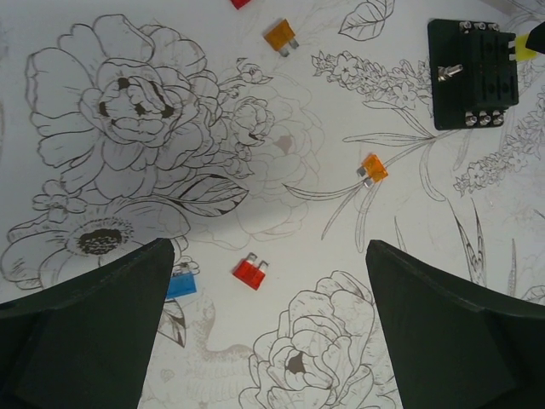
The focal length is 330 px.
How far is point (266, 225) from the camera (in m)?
0.225
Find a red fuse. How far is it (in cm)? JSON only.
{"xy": [250, 274], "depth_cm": 22.0}
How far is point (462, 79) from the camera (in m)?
0.260
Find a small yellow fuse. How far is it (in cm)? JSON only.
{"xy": [281, 36], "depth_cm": 22.1}
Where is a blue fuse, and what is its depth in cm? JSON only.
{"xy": [182, 283], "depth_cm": 20.8}
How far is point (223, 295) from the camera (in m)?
0.218
